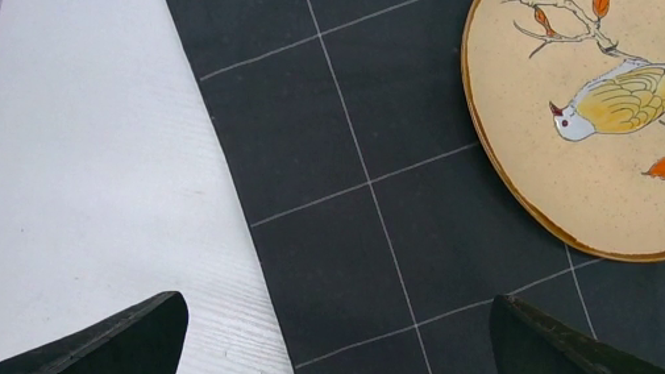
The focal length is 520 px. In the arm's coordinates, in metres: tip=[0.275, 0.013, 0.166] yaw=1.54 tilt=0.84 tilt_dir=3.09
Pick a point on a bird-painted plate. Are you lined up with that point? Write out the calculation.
Bird-painted plate: pixel (623, 42)
Going straight down, the gripper lands at: (341, 264)
Gap right in the picture ≈ 0.156 m
Gap up in the picture ≈ 0.124 m
Picture right, in the arm's axes = (cos(yaw), sin(yaw)) = (cos(1.54), sin(1.54)) = (0.031, 1.000)
Picture up, in the arm's axes = (-sin(yaw), cos(yaw)) = (-1.000, 0.031)
Move = gap right × picture right + gap up × picture up = 0.156 × (0.031, 1.000) + 0.124 × (-1.000, 0.031) = (-0.119, 0.160) m
Goal = tip + move = (0.275, 0.013) + (-0.119, 0.160) = (0.156, 0.173) m
Distance to move = √((-0.119)² + 0.160²) = 0.199 m
Lined up (within 0.02 m)? 0.199 ≥ 0.02, so no
